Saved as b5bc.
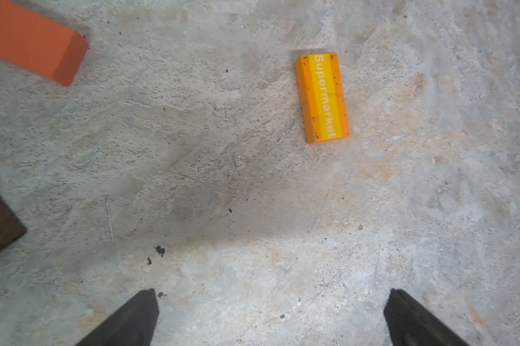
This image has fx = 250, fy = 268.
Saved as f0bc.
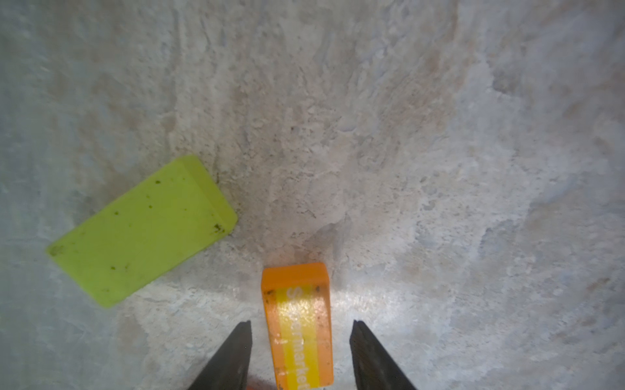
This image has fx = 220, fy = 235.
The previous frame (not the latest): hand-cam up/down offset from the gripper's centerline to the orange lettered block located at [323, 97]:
Up: 4.8 centimetres
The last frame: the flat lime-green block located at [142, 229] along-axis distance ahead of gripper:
0.6 centimetres
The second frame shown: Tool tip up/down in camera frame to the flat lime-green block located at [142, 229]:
Up
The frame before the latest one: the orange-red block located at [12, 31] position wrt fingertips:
Left: 14.4 centimetres, up: 8.8 centimetres and forward: 9.5 centimetres
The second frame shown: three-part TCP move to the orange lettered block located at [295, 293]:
Left: 0.2 centimetres, up: 1.7 centimetres and forward: 0.5 centimetres
